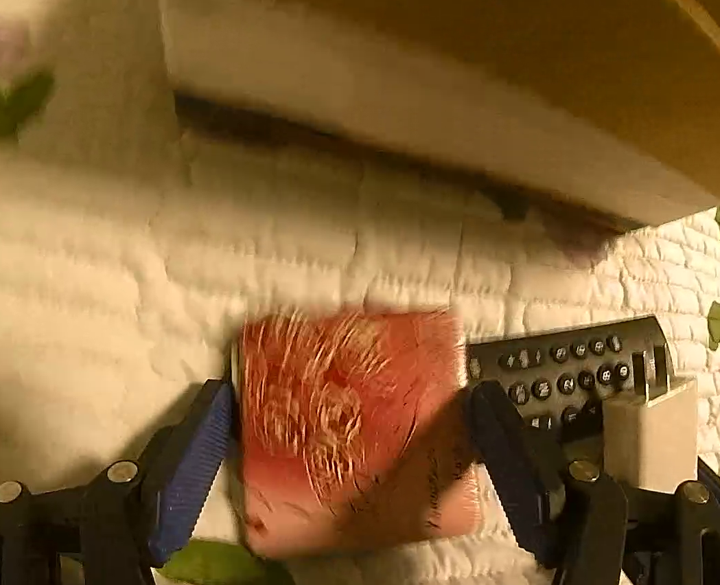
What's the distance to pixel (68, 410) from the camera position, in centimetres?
9.0 cm
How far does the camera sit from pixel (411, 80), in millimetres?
88 mm
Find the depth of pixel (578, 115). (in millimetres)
90 mm
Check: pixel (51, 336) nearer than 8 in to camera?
yes
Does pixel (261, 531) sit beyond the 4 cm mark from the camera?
yes
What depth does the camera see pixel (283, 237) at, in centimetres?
12.7 cm
